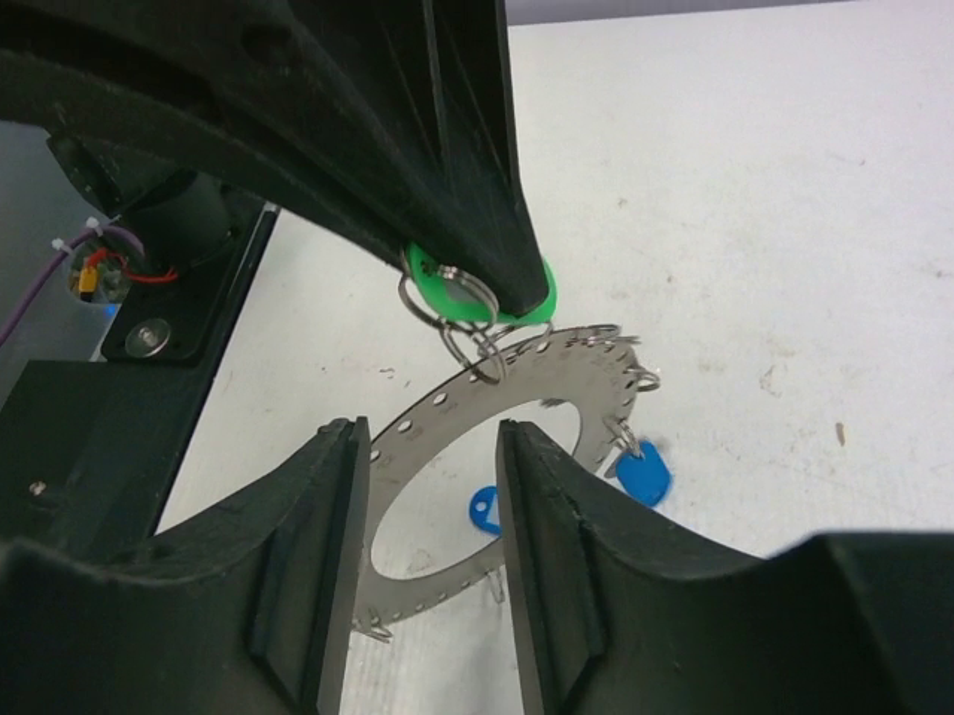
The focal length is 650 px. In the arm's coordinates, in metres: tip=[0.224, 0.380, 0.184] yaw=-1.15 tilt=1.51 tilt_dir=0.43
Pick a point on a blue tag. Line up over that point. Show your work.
Blue tag: pixel (644, 475)
Spot straight below the gripper: (430, 435)
Gap right in the image ~ 0.077 m
Gap up in the image ~ 0.061 m, ignoring height (the point only appears below the landing spot because of the viewpoint)
Image right, in the arm's axes = (cos(yaw), sin(yaw)) = (cos(-1.15), sin(-1.15)) = (0.408, -0.913)
Image up, in the arm's axes = (-sin(yaw), cos(yaw)) = (0.913, 0.408)
Move = gap right * image right + gap up * image up = 0.077 * (0.408, -0.913) + 0.061 * (0.913, 0.408) = (0.087, -0.045) m
New position = tip + move = (0.224, 0.380) + (0.087, -0.045) = (0.311, 0.335) m
Distance to move = sqrt(0.087**2 + (-0.045)**2) = 0.098 m
Lined up already (within 0.02 m)? 0.098 >= 0.02, so no
